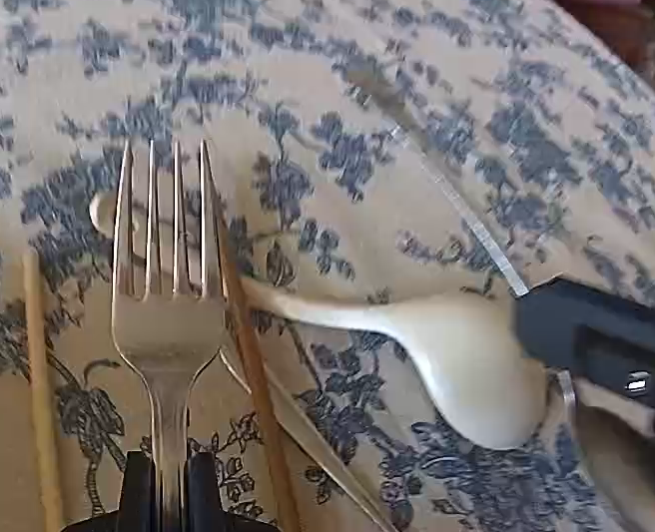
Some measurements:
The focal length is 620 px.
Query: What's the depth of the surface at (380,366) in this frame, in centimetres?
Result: Somewhere near 20.5 centimetres.
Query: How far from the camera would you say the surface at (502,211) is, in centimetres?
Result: 27.5 centimetres from the camera.
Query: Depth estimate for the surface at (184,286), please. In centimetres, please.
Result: It's roughly 14.3 centimetres from the lens.
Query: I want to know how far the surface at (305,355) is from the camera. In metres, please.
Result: It's roughly 0.201 metres from the lens.
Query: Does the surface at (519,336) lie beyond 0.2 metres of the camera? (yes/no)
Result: No.
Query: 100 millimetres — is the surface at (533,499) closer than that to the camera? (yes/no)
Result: No.
